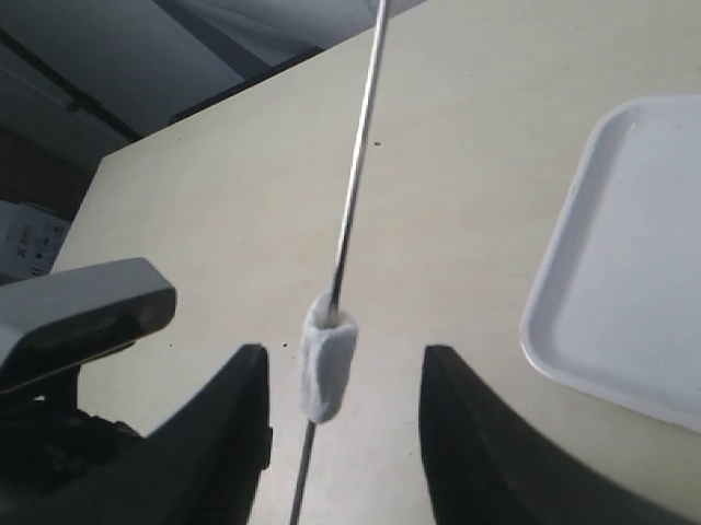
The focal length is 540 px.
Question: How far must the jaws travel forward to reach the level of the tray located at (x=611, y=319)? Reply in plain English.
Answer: The remaining forward travel before the fingers are even with the tray located at (x=611, y=319) is 6.9 inches.

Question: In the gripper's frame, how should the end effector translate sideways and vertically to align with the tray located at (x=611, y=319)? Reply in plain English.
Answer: To center the tray located at (x=611, y=319) on the tool axis, the gripper moves 6.1 inches to the right and 3.2 inches down.

